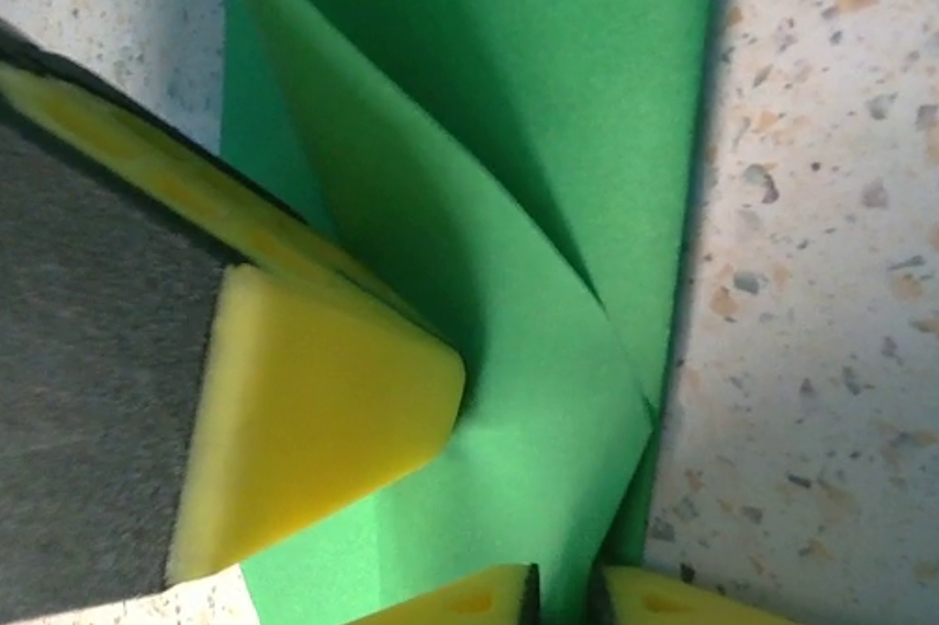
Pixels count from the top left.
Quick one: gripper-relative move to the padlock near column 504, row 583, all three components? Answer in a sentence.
There isn't a padlock in this view.

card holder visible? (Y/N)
N

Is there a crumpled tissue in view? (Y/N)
N

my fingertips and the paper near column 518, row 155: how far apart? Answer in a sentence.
From the fingertips, the distance to the paper near column 518, row 155 comes to 5.7 cm.

